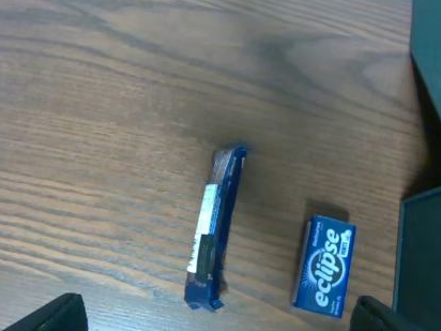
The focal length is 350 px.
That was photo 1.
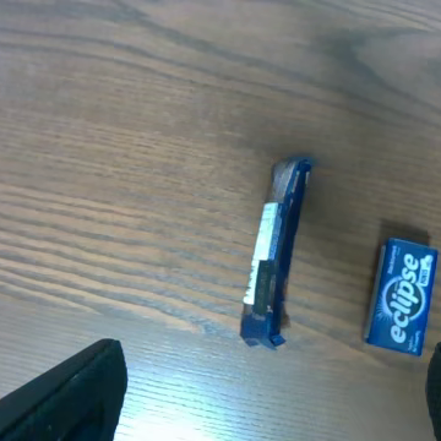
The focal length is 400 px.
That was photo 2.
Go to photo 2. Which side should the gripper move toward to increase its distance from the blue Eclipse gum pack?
left
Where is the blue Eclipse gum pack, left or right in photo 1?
right
